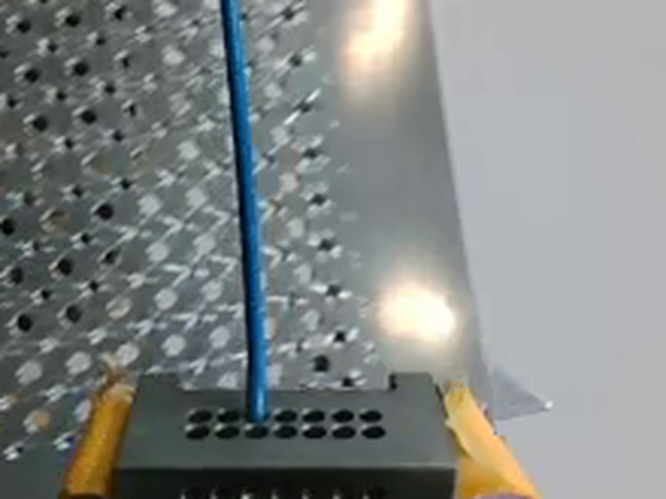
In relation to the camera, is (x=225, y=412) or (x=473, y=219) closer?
(x=225, y=412)

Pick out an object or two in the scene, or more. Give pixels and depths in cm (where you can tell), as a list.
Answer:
- black connector (286, 440): 10.9 cm
- cable (243, 161)

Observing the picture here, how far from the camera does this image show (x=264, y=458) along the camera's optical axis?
0.105 m

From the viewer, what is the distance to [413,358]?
0.397 metres

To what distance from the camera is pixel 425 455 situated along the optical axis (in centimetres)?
10.6

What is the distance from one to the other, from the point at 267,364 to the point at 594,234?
16.4 cm

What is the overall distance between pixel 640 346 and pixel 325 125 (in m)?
0.181

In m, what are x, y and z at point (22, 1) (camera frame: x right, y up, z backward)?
(-0.126, 0.101, -0.370)

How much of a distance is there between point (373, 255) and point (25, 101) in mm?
159

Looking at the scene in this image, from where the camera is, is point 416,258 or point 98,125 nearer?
point 98,125

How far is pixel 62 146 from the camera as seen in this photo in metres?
0.371

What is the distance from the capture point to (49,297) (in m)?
0.366

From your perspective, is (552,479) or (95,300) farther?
(552,479)

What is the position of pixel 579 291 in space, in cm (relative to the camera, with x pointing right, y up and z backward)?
(11.3, -2.0, -42.9)

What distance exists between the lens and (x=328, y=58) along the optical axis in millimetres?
395

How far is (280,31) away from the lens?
0.391 m

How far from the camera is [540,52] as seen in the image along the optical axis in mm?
424

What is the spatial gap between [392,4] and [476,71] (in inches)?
1.91
